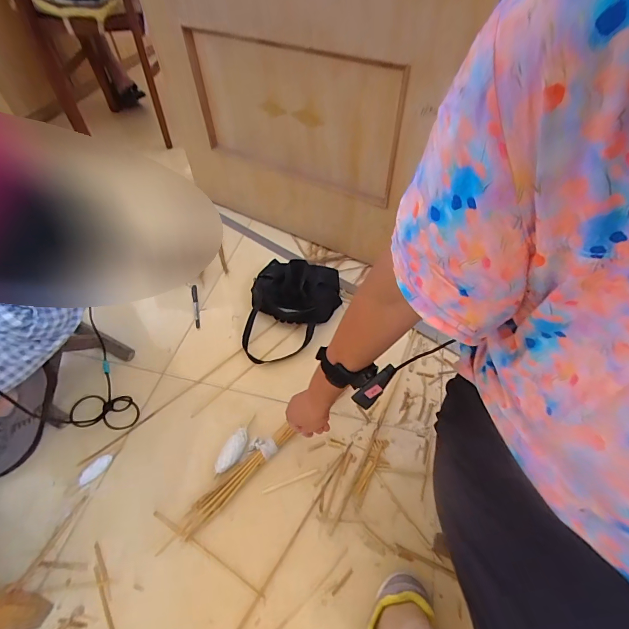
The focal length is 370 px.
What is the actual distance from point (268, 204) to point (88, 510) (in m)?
0.802

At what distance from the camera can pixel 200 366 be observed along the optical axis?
806 millimetres

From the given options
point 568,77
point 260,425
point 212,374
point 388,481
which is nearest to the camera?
point 568,77

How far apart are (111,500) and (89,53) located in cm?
148.1

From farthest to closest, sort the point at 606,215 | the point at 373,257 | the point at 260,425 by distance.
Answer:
the point at 373,257 > the point at 260,425 > the point at 606,215

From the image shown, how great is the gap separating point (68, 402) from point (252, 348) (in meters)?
0.382

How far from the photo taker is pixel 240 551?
1.924ft

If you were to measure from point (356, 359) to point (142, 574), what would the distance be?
1.579 ft

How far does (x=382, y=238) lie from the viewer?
89.7cm

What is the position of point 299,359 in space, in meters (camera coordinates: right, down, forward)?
(-0.034, 0.099, 0.808)

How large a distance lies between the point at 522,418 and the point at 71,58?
1.767 meters

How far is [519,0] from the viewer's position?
0.165 metres

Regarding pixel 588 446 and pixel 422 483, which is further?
pixel 422 483

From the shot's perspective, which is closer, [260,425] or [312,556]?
[312,556]

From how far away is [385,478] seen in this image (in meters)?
0.651

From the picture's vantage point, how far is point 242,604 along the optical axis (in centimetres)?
55.0

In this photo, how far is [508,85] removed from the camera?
0.548 feet

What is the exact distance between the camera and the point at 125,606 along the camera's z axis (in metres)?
0.553

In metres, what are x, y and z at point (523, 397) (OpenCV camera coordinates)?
(0.158, 0.063, 0.278)

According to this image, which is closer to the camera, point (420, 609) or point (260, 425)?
point (420, 609)

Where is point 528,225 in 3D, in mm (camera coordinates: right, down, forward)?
(115, -48, 198)

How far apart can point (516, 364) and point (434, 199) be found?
146 mm

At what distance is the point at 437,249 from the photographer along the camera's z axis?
234 mm
